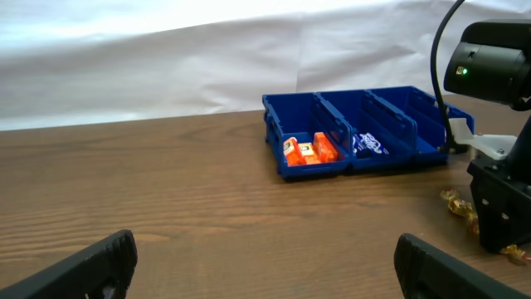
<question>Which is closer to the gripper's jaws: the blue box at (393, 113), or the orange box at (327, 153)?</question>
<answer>the orange box</answer>
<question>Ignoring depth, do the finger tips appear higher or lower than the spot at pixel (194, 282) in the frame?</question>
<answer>higher</answer>
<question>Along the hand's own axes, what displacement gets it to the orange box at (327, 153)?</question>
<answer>8.2 cm to the right / 11.1 cm down / 29.6 cm forward</answer>
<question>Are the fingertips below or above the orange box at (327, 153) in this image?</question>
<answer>below</answer>
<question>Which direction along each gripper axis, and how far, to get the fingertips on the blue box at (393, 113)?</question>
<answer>18.7 cm to the right / 6.2 cm down / 34.3 cm forward</answer>
